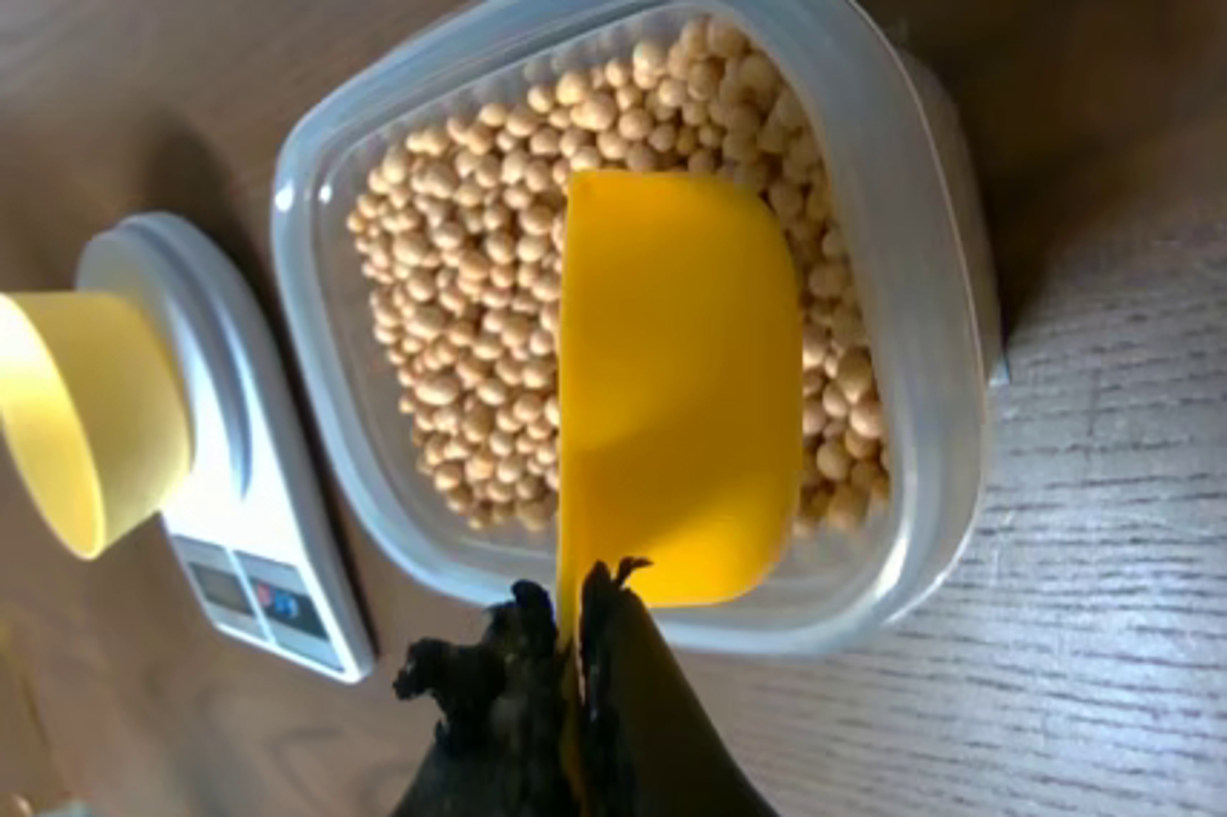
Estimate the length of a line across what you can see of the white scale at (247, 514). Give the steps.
True size ≈ 22.0 cm
Edge pixels: (141, 216), (304, 666)
Size in pixels = √((304 − 141)² + (666 − 216)²) = 479 px
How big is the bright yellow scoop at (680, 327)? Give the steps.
True size ≈ 5.5 cm
Edge pixels: (680, 176), (680, 603)
Size in pixels = 603 − 176 = 427 px
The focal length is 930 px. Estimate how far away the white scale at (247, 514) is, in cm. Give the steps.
Distance = focal length × true size / size in pixels = 930 × 22.0 / 479 = 42.7 cm
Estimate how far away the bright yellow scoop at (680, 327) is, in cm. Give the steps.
Distance = focal length × true size / size in pixels = 930 × 5.5 / 427 = 12.0 cm
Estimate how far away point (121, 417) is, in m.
0.36
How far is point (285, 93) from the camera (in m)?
0.34
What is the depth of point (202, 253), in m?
0.39
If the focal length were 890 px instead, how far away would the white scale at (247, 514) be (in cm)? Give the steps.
Distance = focal length × true size / size in pixels = 890 × 22.0 / 479 = 40.9 cm
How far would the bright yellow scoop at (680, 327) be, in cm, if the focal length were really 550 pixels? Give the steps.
Distance = focal length × true size / size in pixels = 550 × 5.5 / 427 = 7.1 cm
